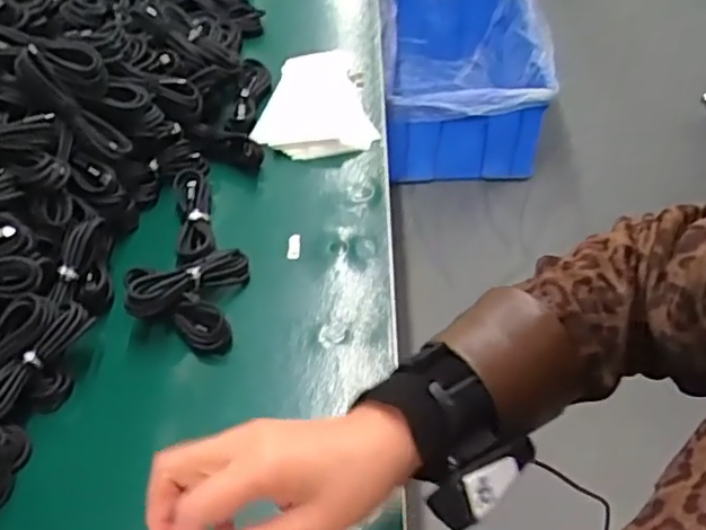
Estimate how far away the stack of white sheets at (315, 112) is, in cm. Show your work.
Opposite edges: (250, 135), (380, 135)
True size ≈ 14.0 cm
Apparent size = 380 - 250 = 130 px
Focal length ≈ 670 px
Distance = focal length · true size / apparent size = 670 · 14.0 / 130 = 72.2 cm
